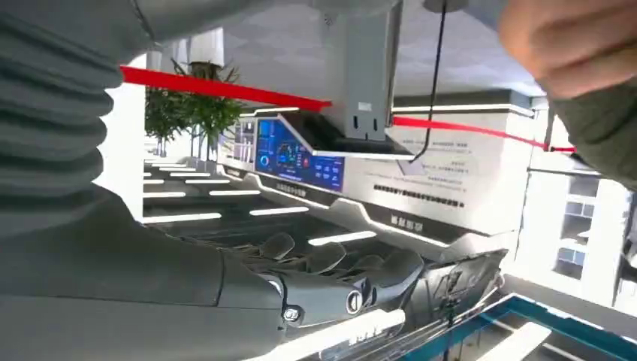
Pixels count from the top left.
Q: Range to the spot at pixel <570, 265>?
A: Close to 460.5 cm.
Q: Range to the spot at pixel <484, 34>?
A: Close to 262.5 cm.
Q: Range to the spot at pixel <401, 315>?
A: Close to 261.7 cm.
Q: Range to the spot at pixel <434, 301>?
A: Close to 278.3 cm.
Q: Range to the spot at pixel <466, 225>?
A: Close to 488.6 cm.
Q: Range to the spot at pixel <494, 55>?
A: Close to 309.5 cm.
